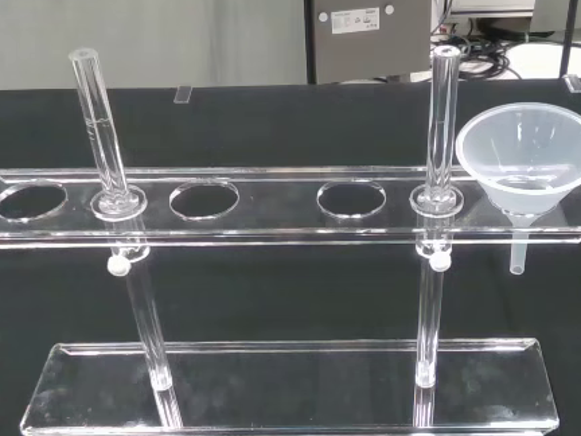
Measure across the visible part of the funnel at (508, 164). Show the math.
Real span ≈ 7.7 cm
Opposite edges: (462, 130), (559, 203)
Span in the image = √((559 - 462)² + (203 - 130)²) = 121 px
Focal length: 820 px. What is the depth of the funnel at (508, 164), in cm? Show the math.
Distance from the camera = focal length × real span / span in the image = 820 × 7.7 / 121 = 52.2 cm
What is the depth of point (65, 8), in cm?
158.0
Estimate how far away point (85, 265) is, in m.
0.77
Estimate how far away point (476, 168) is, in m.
0.52
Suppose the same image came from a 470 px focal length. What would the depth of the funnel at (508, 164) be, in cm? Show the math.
Distance from the camera = focal length × real span / span in the image = 470 × 7.7 / 121 = 29.9 cm
